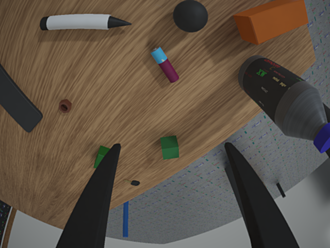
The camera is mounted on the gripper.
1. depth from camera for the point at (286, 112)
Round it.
~5 inches
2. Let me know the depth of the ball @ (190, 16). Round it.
~5 inches
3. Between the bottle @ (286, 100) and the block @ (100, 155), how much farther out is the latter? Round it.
~5 inches
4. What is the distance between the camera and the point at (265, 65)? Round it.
~7 inches
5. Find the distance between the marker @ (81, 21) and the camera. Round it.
~5 inches
